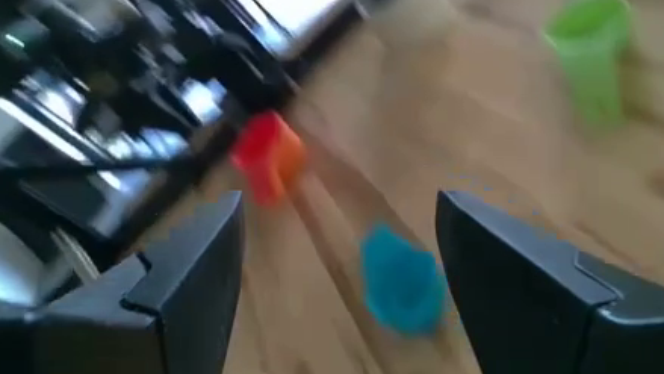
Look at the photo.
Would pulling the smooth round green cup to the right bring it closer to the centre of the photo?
no
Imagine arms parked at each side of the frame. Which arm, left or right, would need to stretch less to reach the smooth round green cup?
right
